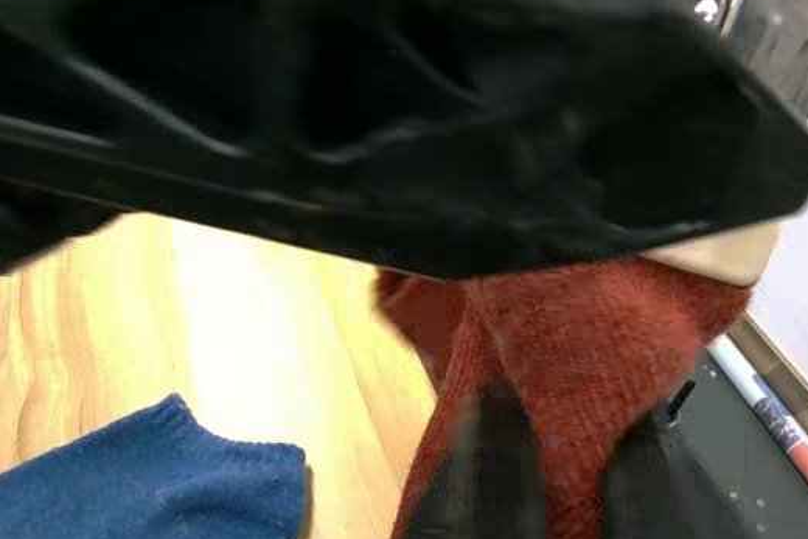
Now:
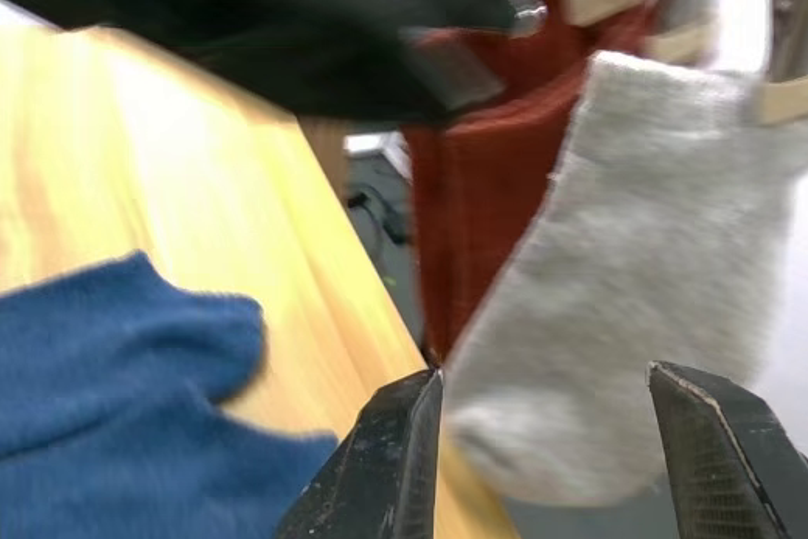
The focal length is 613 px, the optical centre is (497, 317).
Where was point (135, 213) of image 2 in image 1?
[178, 338]
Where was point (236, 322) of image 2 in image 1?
[278, 478]
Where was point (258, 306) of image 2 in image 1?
[303, 455]
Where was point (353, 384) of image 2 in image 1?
out of view
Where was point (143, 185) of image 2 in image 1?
[187, 303]
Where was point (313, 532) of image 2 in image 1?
on the gripper
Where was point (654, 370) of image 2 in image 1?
on the gripper
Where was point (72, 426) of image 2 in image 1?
out of view
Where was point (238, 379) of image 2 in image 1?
out of view
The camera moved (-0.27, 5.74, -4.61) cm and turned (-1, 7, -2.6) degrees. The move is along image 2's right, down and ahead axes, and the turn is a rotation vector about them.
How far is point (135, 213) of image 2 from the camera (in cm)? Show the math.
Same point in image 1: (178, 338)
Lens distortion: small
With the camera's turn undone = (178, 338) rotated by (1, -7, 2.6) degrees = (75, 311)
Parallax in y = 311 - 213 = 98 px
Pixels from centre = 311 - 317 = -6 px
Depth = (focal length * move down - pixels from centre * move ahead) / parallax = (613 * 5.74 - (-6) * (-4.61)) / 98 = (3518.62 - 27.66) / 98 = 3490.96 / 98 = 35.6 cm
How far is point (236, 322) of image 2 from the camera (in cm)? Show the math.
Same point in image 1: (278, 478)
Lens distortion: small
With the camera's turn undone = (278, 478) rotated by (1, -7, 2.6) degrees = (183, 463)
Parallax in y = 463 - 322 = 141 px
Pixels from centre = 463 - 317 = 146 px
Depth = (focal length * move down - pixels from centre * move ahead) / parallax = (613 * 5.74 - 146 * (-4.61)) / 141 = (3518.62 - (-673.06)) / 141 = 4191.68 / 141 = 29.7 cm
